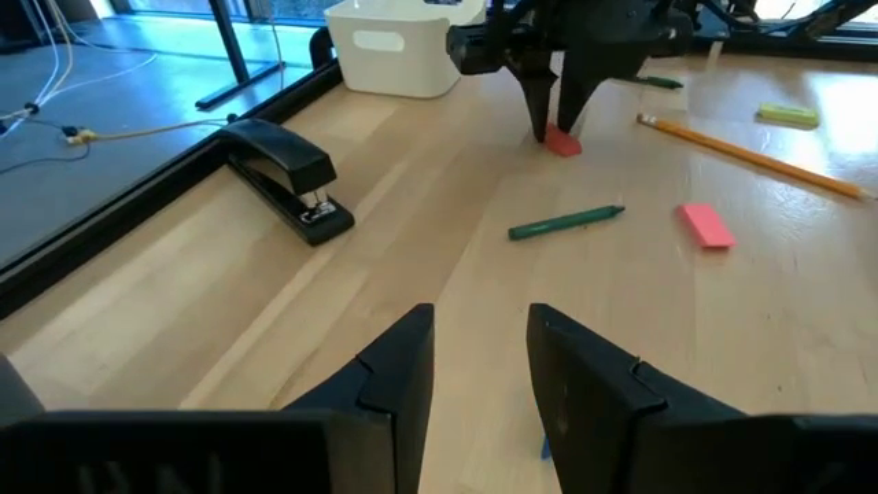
**Is the green pen at (574, 220) on the left or right of the gripper as seen in the photo?**
Right

**What forward distance along the tool axis separates the fingertips from the pink eraser at (715, 238)?**
Roughly 17.7 centimeters

**How much left-right adjustment before the fingers are lined up with the pink eraser at (715, 238)?**
16.6 centimeters right

**Robot, how far up or down in your own frame do you need to shift to line up with the orange pencil at (760, 159)?**
0.4 centimeters up

**Tell me the along-axis distance from the gripper's tips to the green pen at (574, 220).**
Roughly 20.0 centimeters

**Could you work out how far sideways the hand needs to shift to line up with the orange pencil at (760, 159)?**
24.7 centimeters right

**Ignoring left-right and up-down, how far ahead of the fingers along the gripper's axis is the orange pencil at (760, 159)?**
Roughly 26.7 centimeters

